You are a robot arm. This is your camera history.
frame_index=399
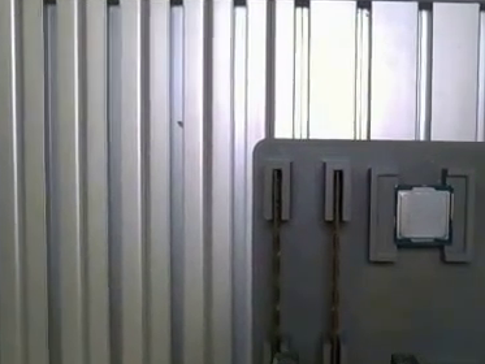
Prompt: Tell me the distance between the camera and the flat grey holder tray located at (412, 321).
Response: 0.312m

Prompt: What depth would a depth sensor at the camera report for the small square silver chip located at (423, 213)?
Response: 0.300m

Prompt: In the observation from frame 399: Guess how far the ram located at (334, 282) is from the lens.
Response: 0.315m

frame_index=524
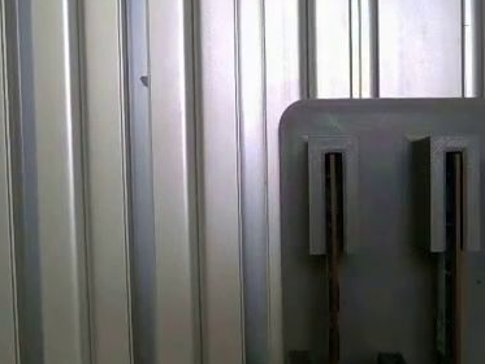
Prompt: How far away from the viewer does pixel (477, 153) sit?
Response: 0.146m

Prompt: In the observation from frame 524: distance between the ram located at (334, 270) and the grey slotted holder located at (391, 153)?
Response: 0.044m

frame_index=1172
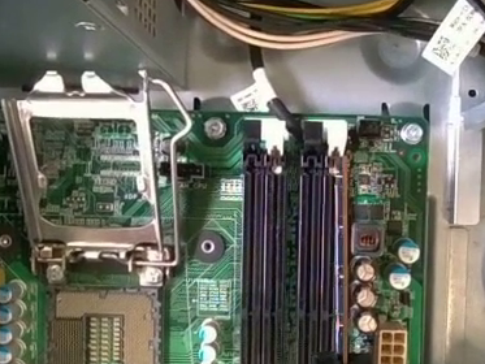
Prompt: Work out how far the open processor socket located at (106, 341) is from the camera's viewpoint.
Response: 0.195m

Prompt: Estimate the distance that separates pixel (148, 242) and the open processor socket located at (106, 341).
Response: 0.041m

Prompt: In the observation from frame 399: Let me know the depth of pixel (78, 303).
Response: 0.345m

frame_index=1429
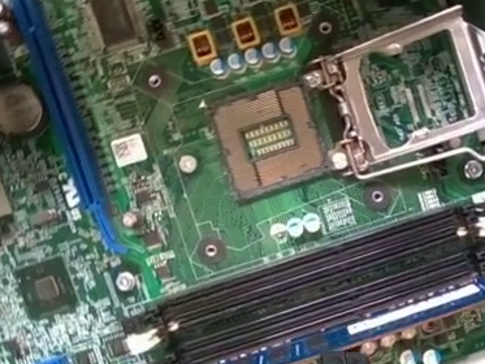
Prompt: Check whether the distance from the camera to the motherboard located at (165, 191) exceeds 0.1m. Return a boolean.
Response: True

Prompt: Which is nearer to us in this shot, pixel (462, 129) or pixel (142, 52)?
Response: Pixel (462, 129)

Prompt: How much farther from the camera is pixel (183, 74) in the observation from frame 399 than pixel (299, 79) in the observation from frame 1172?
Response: 0.138m

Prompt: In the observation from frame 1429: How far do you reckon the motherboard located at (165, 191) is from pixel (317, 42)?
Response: 0.091m

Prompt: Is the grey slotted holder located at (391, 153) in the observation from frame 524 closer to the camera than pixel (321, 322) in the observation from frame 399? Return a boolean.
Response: True

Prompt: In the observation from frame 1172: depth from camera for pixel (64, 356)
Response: 0.195m

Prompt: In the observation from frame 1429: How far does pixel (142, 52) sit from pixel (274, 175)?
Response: 0.076m

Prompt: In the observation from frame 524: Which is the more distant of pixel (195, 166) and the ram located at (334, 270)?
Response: Pixel (195, 166)

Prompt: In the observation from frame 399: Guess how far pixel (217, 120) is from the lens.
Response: 0.335m

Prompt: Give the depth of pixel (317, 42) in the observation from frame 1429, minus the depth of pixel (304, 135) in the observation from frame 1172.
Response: 0.047m

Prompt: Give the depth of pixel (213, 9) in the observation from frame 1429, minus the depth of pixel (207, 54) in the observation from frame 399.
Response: -0.113m

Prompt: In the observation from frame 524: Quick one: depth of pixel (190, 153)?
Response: 0.184m

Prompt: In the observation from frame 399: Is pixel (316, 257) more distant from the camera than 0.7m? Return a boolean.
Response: False

